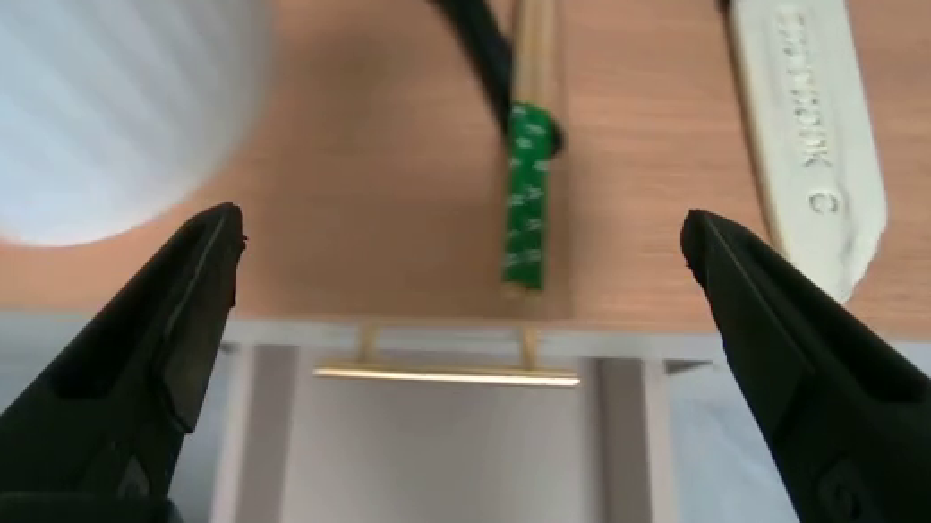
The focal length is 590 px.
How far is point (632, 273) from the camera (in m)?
0.203
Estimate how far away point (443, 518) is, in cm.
57.4
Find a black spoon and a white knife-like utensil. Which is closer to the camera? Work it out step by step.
Black spoon: pixel (453, 8), depth: about 23.5 cm
White knife-like utensil: pixel (801, 97), depth: about 21.0 cm
Comparison: 21.0 < 23.5
Closer to the camera: white knife-like utensil
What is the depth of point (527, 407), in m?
0.582
